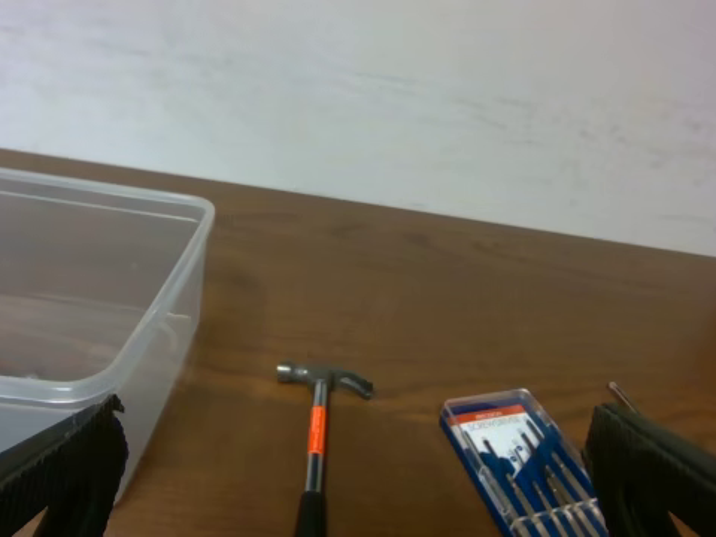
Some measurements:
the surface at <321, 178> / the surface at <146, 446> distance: 39.2 centimetres
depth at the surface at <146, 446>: 27.6 centimetres
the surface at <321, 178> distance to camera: 59.6 centimetres
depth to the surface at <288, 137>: 56.5 centimetres
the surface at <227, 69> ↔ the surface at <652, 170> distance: 52.0 centimetres
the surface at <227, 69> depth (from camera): 52.3 centimetres
